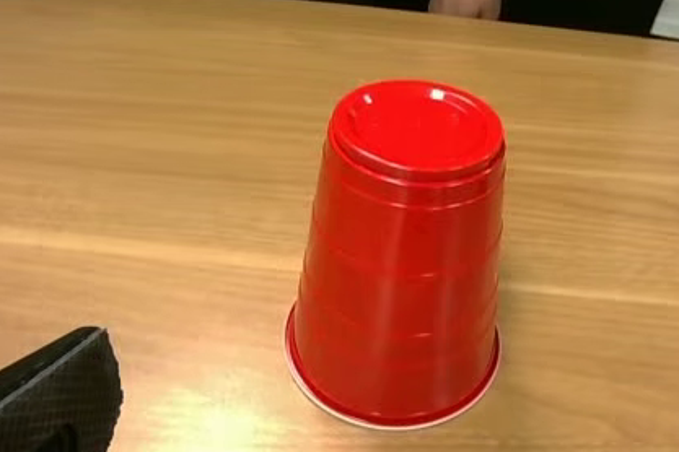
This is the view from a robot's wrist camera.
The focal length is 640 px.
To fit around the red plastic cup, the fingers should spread 7.1 centimetres.
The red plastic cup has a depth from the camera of 22.7 centimetres.
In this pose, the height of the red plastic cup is 11.2 centimetres.
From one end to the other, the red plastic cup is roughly 13.4 centimetres.
